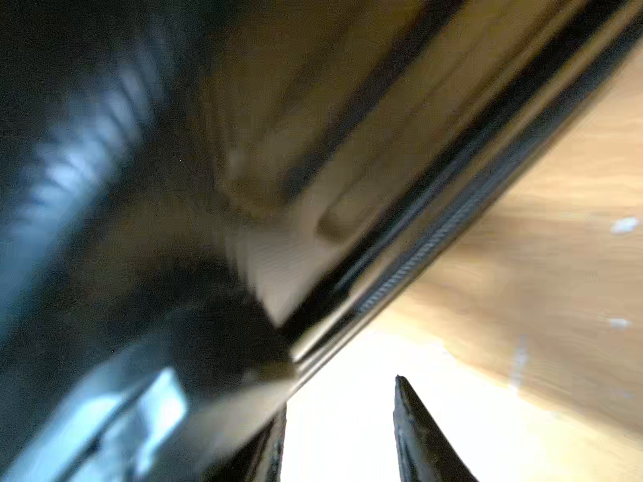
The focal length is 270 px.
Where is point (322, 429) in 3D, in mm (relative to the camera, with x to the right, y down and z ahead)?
(1, 114, 176)

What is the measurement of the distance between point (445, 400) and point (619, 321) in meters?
0.089

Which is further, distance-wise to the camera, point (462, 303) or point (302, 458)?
point (302, 458)

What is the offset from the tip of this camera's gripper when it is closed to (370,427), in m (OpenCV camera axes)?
(0.027, 0.055, 0.068)

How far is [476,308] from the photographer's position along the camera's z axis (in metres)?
0.151

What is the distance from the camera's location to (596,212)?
0.447ft

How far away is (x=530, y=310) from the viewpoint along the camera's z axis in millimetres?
140

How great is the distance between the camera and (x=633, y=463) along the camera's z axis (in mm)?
112

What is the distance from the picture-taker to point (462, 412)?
0.144 m

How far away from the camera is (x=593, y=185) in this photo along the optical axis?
139 millimetres

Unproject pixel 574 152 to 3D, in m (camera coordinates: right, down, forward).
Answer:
(0.141, -0.046, 0.146)

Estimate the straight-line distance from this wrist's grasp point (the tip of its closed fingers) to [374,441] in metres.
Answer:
0.093

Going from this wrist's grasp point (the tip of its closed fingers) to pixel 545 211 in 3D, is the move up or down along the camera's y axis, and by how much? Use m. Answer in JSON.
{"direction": "up", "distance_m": 0.066}

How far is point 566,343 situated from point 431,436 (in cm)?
11.3

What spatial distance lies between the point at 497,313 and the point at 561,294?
0.101ft

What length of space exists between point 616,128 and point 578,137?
0.016 m

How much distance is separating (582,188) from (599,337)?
71 mm

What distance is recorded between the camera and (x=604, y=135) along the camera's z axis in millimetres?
142

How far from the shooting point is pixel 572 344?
130 millimetres

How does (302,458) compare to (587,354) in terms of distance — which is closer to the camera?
(587,354)

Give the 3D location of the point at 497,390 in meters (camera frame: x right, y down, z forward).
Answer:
(0.092, 0.073, 0.139)

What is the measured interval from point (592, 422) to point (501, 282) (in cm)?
6.7

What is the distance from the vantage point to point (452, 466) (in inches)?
2.35

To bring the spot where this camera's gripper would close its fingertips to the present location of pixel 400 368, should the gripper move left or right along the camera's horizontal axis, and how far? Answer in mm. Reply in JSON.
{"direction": "right", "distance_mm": 45}

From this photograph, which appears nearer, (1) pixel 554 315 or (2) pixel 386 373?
(1) pixel 554 315
